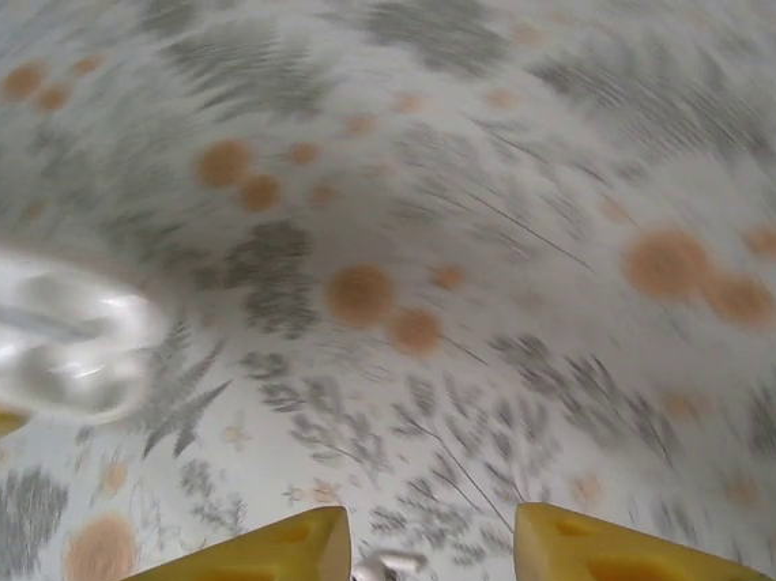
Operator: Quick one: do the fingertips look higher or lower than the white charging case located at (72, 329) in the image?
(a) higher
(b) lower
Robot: (b) lower
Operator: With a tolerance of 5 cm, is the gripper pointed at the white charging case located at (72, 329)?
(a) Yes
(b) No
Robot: (b) No
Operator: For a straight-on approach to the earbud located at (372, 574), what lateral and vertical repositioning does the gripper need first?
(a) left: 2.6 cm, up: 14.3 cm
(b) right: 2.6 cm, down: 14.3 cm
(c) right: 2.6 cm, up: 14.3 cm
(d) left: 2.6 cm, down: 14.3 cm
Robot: (d) left: 2.6 cm, down: 14.3 cm
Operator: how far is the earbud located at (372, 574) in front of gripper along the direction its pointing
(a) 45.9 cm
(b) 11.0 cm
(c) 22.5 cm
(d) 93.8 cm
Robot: (b) 11.0 cm
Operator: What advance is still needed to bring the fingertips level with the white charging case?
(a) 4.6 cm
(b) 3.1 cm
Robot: (a) 4.6 cm
